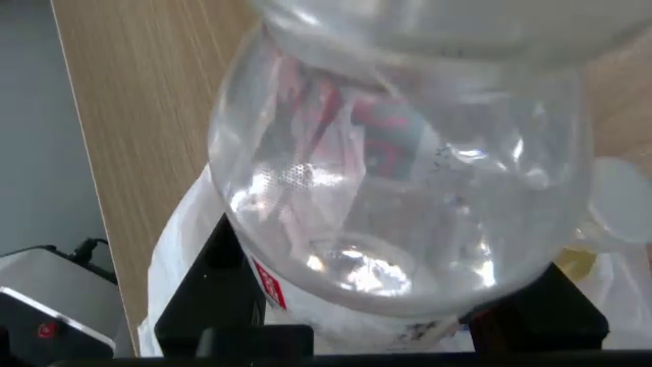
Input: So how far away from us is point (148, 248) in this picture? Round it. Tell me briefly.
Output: Roughly 27 cm.
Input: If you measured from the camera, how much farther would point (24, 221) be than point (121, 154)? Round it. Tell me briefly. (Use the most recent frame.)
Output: That's about 52 cm.
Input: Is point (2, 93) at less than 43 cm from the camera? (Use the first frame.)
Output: No
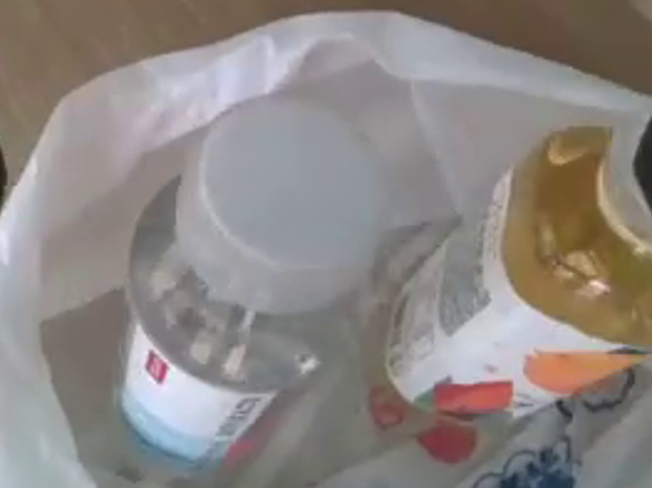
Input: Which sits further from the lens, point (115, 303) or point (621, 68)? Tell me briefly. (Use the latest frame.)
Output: Point (621, 68) is further away.
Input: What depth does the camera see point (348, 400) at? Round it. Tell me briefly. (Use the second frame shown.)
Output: It's about 32 cm away.
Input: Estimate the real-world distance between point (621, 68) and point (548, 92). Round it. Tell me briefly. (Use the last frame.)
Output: I get 18 cm.
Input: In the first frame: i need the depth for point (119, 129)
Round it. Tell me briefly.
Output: Its depth is about 30 cm.
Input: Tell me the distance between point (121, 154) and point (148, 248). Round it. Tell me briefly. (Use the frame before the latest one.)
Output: About 9 cm apart.
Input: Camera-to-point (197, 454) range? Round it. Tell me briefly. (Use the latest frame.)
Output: Approximately 29 cm.
